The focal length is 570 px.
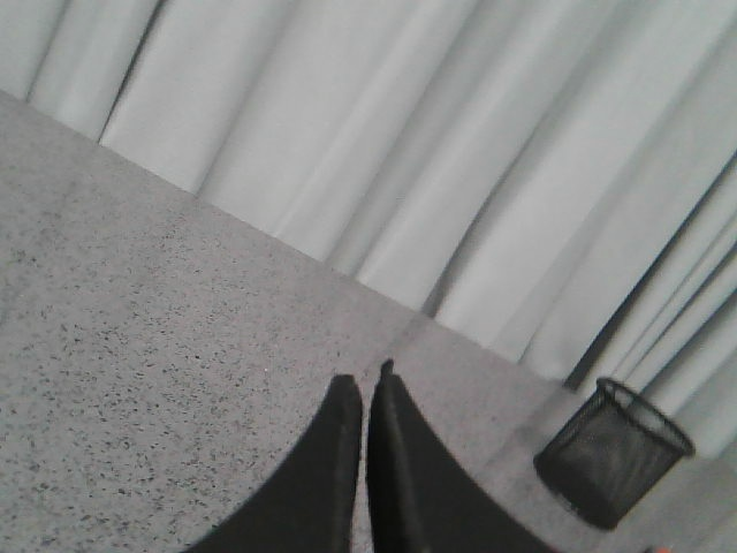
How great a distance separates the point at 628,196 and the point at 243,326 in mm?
503

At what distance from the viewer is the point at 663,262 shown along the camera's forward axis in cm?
72.2

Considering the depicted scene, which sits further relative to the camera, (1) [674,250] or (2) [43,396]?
(1) [674,250]

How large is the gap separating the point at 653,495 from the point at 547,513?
226mm

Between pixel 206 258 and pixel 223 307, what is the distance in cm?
7.1

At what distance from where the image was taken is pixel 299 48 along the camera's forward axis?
1.951 ft

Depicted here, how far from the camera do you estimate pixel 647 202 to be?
693 millimetres

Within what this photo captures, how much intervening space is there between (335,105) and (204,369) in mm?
342

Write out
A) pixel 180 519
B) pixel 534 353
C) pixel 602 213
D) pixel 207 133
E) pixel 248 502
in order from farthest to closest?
1. pixel 534 353
2. pixel 602 213
3. pixel 207 133
4. pixel 180 519
5. pixel 248 502

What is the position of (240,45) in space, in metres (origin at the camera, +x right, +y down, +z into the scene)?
(-0.125, -0.201, 0.553)

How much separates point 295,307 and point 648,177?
1.509 ft

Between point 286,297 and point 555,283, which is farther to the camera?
point 555,283

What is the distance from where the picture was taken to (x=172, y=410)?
314 mm

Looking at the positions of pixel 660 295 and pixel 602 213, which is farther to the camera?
pixel 660 295

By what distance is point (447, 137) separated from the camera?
24.27 inches

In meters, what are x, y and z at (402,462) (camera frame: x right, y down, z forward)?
(0.005, 0.029, 0.079)

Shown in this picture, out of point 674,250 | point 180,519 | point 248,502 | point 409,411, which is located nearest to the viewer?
point 248,502

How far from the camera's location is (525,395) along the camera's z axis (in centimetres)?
64.1

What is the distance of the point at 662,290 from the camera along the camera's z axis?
723 millimetres

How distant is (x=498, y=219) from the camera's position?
0.67 metres

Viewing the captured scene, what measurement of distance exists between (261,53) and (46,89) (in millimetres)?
211

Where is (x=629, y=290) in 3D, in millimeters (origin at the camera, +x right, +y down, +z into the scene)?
(333, 48, 732)

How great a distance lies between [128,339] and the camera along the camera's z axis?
0.34 metres
